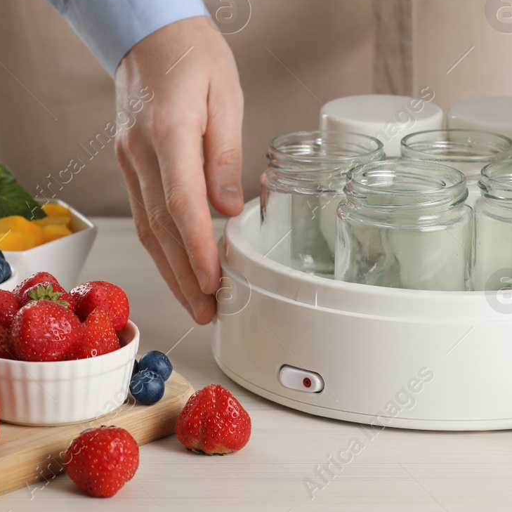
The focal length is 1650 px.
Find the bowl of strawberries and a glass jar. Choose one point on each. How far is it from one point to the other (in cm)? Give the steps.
Bowl of strawberries: pixel (49, 348), depth ≈ 77.1 cm
Glass jar: pixel (307, 194), depth ≈ 86.5 cm
Gap across the image ≈ 13.6 cm
Depth gap = 86.5 - 77.1 = 9.4 cm
Distance = √(gap across the image² + depth gap²) = √(13.6² + 9.4²) = 16.5 cm
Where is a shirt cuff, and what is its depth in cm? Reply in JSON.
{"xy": [131, 1], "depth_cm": 90.1}
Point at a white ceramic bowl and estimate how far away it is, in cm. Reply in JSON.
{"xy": [21, 261], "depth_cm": 91.1}
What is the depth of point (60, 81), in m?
1.194
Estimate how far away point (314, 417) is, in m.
0.814
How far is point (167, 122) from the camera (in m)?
0.856
